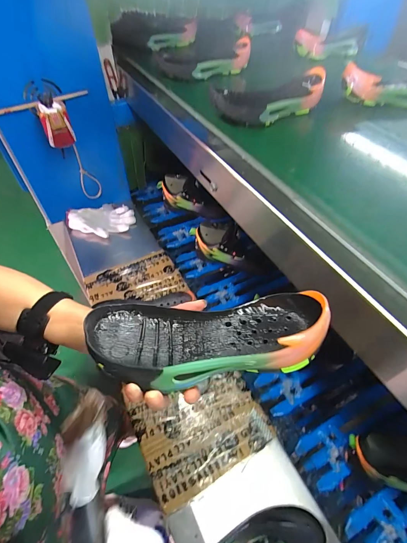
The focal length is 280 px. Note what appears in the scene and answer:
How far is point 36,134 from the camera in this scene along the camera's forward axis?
75.5 cm

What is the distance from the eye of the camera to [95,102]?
821mm

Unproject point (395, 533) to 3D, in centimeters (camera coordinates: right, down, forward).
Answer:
(32.8, 44.9, 47.5)

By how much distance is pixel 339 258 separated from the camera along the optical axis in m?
0.317

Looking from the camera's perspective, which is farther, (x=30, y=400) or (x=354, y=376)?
(x=354, y=376)

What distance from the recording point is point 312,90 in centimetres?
55.0

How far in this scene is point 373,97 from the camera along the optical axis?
587mm

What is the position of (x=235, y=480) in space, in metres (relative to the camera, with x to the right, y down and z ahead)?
(0.088, 0.584, 0.775)

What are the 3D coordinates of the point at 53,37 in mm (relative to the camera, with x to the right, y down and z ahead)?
(-403, -625, 778)

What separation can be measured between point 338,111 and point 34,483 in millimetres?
795

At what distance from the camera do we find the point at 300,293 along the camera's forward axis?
1.006ft

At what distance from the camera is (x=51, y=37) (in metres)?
0.779

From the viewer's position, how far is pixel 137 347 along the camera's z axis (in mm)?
302

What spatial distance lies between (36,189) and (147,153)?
1.229 feet

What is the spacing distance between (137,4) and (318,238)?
2.440 feet

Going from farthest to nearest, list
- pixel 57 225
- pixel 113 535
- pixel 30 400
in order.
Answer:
pixel 57 225 → pixel 30 400 → pixel 113 535

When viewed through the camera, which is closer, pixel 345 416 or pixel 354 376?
pixel 345 416

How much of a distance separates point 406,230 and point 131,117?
75.1 centimetres

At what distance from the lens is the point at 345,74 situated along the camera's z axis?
582 millimetres

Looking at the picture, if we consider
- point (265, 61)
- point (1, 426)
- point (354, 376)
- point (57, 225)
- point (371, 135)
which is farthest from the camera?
point (265, 61)

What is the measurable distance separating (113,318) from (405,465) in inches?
20.91

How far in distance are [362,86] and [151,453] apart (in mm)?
820
